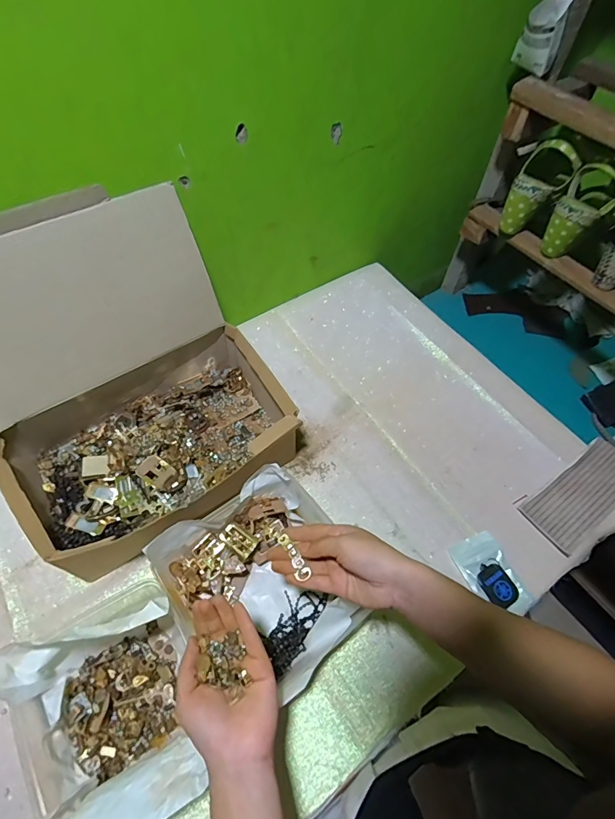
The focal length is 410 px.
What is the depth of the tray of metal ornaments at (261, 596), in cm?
48.6
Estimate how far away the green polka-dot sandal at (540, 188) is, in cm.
68.7
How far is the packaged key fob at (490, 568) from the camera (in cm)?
53.5
